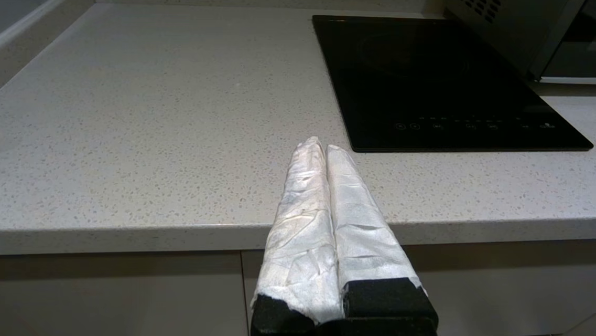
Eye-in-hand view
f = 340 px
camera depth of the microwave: 54 cm.
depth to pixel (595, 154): 44 cm.
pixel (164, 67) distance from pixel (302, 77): 22 cm.
